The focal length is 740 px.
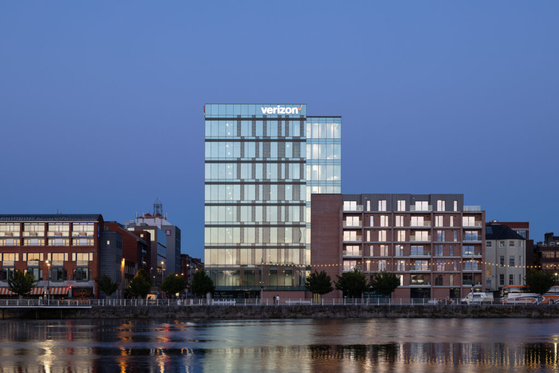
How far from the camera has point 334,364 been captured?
42875 mm

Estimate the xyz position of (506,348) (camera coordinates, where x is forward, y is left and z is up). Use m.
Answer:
(52.88, -16.14, -11.51)

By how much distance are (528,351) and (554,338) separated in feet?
49.6

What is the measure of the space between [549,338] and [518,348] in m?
11.1

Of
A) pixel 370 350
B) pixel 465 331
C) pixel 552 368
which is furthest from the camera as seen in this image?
pixel 465 331

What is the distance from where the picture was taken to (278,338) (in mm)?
63125

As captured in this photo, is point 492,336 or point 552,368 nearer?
point 552,368

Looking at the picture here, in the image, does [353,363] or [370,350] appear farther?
[370,350]

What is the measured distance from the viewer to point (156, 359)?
45.9 m

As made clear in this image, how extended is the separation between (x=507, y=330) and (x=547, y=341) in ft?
56.3

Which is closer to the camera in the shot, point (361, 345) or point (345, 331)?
point (361, 345)

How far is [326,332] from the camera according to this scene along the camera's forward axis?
72562 millimetres

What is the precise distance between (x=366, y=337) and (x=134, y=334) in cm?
2175

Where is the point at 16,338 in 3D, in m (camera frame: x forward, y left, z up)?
(64.88, 22.94, -13.27)

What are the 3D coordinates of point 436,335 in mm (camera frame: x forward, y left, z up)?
(66500, -14042, -13309)

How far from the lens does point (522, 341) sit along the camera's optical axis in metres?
59.5

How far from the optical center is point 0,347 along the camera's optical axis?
5569cm

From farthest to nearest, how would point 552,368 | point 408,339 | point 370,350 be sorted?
point 408,339 → point 370,350 → point 552,368

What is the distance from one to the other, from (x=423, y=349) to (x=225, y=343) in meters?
15.5

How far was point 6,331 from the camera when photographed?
7725 cm

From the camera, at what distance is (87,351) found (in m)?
51.4

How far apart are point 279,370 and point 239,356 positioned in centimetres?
813

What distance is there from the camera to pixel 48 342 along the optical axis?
5984 centimetres
